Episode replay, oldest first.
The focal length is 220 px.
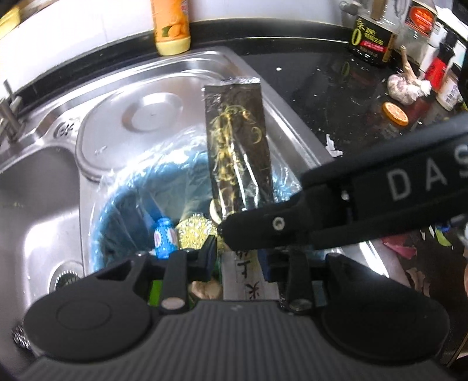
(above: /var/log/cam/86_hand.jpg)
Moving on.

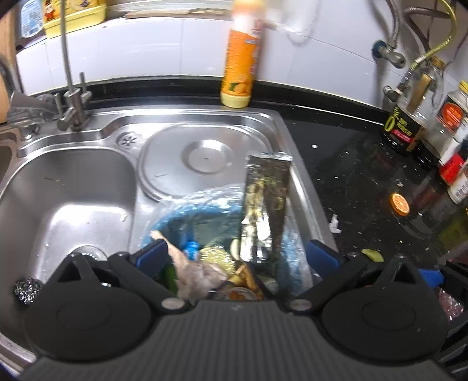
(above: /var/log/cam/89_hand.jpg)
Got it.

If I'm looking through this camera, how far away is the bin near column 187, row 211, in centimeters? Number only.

23.8

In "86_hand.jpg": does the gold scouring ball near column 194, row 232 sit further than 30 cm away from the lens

No

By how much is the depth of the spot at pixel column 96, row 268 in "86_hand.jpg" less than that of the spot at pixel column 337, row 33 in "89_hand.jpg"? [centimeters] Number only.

19.8

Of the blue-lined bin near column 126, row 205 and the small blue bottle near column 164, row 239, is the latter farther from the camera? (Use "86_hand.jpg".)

Yes

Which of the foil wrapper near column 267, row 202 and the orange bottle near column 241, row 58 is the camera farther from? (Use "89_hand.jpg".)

orange bottle

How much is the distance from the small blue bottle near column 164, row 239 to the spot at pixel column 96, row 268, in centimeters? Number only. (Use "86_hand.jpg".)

8.3

